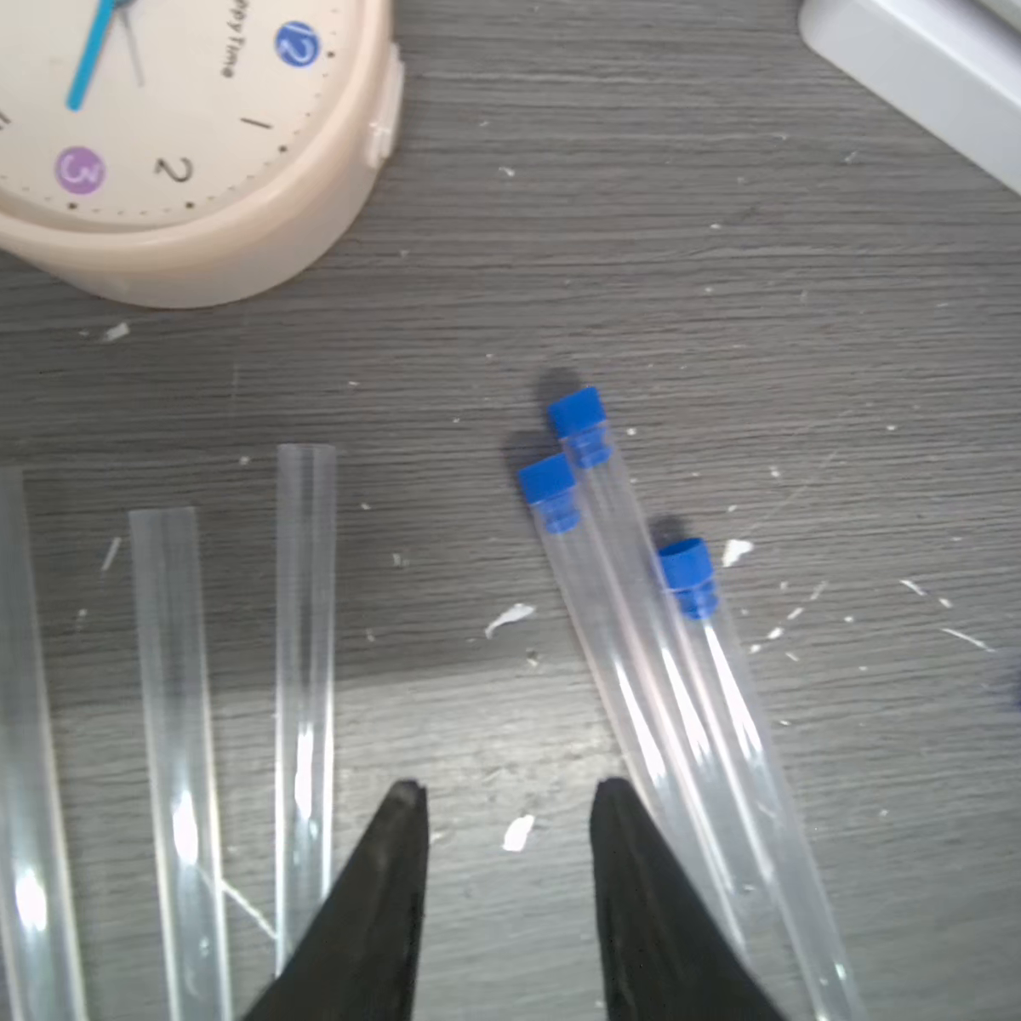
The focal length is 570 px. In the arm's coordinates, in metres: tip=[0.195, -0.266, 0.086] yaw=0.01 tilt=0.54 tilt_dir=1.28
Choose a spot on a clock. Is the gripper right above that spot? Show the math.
Clock: pixel (111, 133)
Where the gripper would land: (449, 689)
Offset right in the picture ≈ -0.080 m
Offset up in the picture ≈ 0.131 m
Picture right, in the arm's axes = (cos(yaw), sin(yaw)) = (cos(0.01), sin(0.01)) = (1.000, 0.010)
Picture up, in the arm's axes = (-sin(yaw), cos(yaw)) = (-0.010, 1.000)
Move = offset right × picture right + offset up × picture up = -0.080 × (1.000, 0.010) + 0.131 × (-0.010, 1.000) = (-0.081, 0.130) m
Goal = tip + move = (0.195, -0.266) + (-0.081, 0.130) = (0.114, -0.136) m
Distance to move = √((-0.081)² + 0.130²) = 0.153 m
Lined up (within 0.02 m)? 0.153 ≥ 0.02, so no
